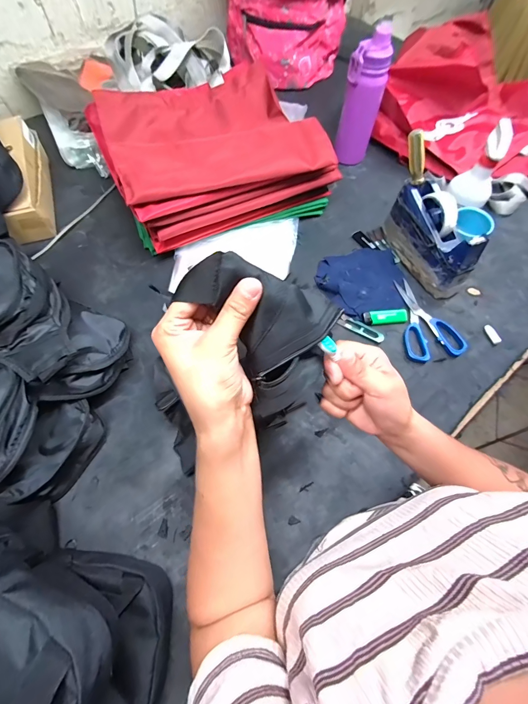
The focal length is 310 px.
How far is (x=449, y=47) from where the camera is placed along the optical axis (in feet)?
2.638

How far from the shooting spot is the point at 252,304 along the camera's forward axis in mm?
222

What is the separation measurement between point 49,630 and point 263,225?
646 millimetres

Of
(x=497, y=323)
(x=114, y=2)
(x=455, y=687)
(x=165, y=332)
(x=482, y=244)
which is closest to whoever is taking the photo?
(x=455, y=687)

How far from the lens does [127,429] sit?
47.2 centimetres

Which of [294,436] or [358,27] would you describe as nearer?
[294,436]

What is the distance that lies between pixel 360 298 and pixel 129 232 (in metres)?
0.490

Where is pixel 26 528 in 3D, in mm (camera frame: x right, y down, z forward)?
(-282, 209, 371)

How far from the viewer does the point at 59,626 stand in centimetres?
24.4

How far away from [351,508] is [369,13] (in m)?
1.671

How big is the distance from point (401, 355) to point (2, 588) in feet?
1.854

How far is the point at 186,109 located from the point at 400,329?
0.650 meters

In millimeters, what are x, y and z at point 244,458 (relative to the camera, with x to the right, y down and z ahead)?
(-15, 85, 249)

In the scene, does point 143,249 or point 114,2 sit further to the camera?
point 114,2

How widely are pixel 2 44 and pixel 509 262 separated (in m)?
1.246

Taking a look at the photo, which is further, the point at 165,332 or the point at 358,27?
the point at 358,27

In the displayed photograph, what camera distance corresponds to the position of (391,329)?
0.562 m

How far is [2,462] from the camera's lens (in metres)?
0.373

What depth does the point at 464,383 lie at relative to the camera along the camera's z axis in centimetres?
51.5

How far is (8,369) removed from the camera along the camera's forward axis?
1.313ft

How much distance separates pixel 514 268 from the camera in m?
0.630

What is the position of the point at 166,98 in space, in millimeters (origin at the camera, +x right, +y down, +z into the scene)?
(-210, -546, 671)

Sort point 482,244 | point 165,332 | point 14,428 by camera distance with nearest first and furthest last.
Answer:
point 165,332 → point 14,428 → point 482,244
